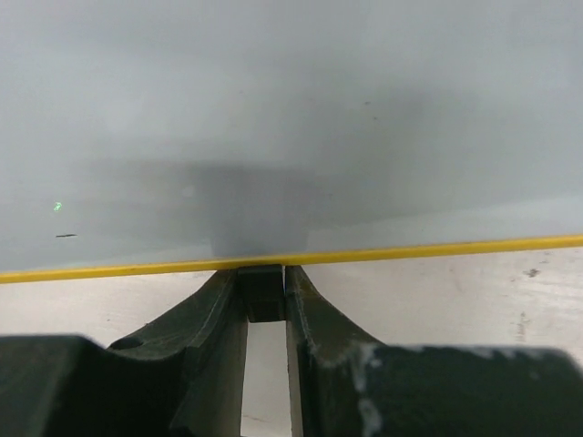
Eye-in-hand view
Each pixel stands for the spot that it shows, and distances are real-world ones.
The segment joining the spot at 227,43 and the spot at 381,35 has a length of 5.4 centimetres.
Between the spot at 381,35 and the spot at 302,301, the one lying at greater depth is the spot at 381,35.
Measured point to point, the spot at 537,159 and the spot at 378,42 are 7.5 centimetres apart.
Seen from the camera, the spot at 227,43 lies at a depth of 13.8 centimetres.
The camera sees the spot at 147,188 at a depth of 15.0 centimetres.
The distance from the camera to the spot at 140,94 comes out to 14.1 centimetres.
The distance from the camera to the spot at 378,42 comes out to 14.0 centimetres.
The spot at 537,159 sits 15.2 centimetres from the camera.
